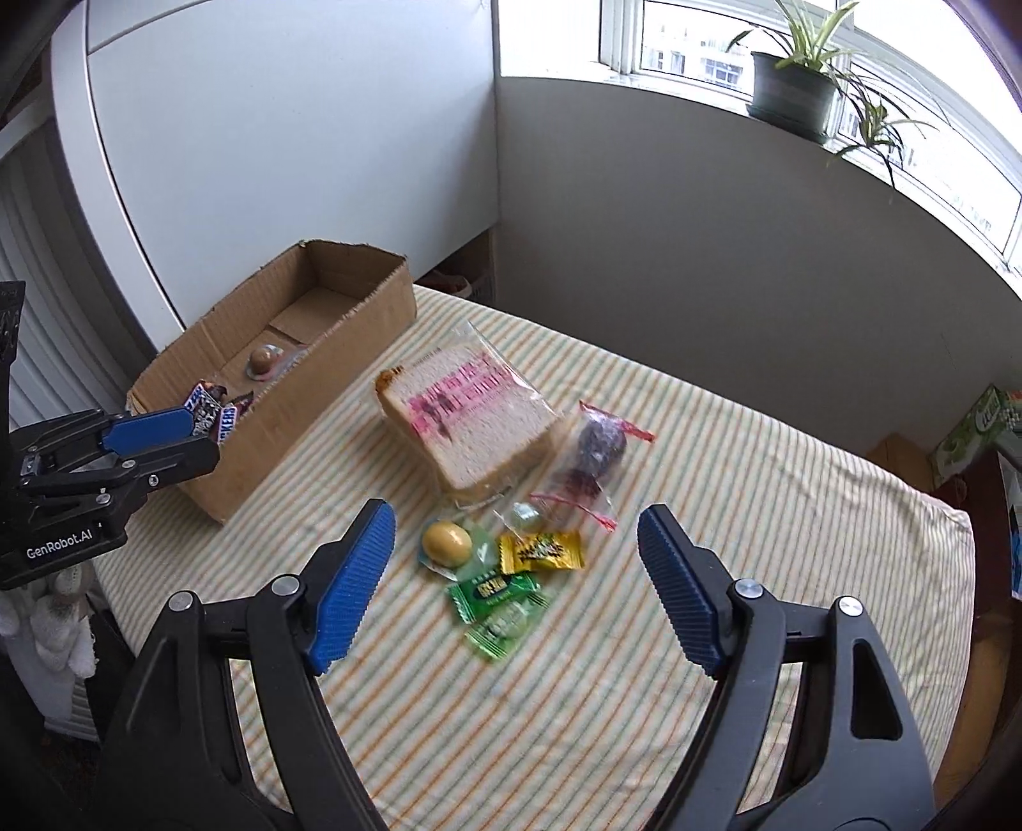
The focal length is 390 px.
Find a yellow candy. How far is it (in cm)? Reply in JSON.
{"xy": [445, 541], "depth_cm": 21.0}
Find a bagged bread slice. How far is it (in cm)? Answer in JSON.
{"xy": [463, 405], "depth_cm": 24.2}
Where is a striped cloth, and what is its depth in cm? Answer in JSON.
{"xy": [576, 731], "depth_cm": 14.9}
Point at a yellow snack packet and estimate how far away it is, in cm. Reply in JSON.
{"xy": [534, 552], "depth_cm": 21.0}
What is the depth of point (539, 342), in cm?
32.9
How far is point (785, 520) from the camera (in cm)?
21.8
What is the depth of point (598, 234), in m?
0.670
